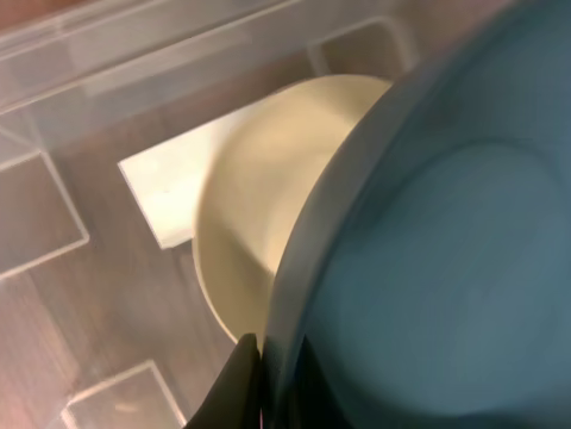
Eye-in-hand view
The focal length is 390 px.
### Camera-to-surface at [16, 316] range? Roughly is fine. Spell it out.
two hundred sixty-five millimetres

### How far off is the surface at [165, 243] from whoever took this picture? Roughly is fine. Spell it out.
two hundred eighty-three millimetres

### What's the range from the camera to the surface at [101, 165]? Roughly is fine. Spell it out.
two hundred seventy-one millimetres

